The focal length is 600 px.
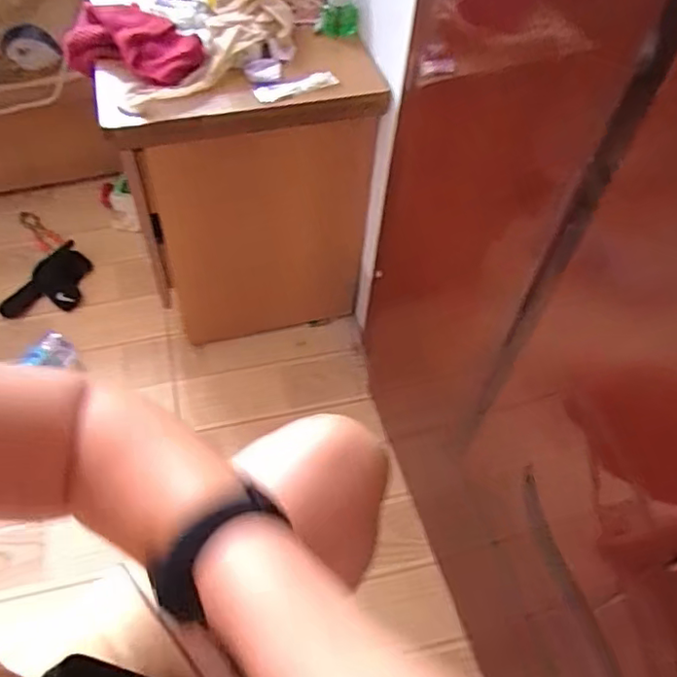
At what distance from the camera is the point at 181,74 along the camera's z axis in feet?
2.33

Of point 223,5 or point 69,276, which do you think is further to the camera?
point 69,276

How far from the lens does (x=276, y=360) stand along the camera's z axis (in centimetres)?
104.3

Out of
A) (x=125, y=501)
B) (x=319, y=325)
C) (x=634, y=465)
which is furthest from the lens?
(x=319, y=325)

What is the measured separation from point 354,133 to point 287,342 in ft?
1.35

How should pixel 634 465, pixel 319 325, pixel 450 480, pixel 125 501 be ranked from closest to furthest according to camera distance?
pixel 125 501 → pixel 634 465 → pixel 450 480 → pixel 319 325

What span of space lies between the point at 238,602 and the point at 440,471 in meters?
0.78

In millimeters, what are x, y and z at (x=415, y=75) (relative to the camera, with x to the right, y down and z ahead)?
(90, -311, 715)

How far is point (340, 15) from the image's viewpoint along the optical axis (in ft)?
2.53

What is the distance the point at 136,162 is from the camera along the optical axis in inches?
28.85

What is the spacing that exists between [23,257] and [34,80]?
0.34m

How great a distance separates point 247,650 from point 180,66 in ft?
2.24

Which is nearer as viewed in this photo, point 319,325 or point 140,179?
point 140,179

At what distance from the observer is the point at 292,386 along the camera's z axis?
1017 millimetres

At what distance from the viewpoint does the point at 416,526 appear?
88.3 cm

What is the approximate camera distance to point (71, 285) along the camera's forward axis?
1.13m

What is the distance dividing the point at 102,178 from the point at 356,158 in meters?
0.72

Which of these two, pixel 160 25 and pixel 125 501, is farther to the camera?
pixel 160 25

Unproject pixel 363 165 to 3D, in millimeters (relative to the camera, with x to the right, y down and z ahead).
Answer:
(34, -246, 856)

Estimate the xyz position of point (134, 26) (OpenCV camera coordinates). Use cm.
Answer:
(-25.3, -38.7, 72.1)

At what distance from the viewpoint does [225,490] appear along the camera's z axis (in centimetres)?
26.5

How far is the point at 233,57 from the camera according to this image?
719 millimetres

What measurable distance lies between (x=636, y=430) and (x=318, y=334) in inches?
22.67
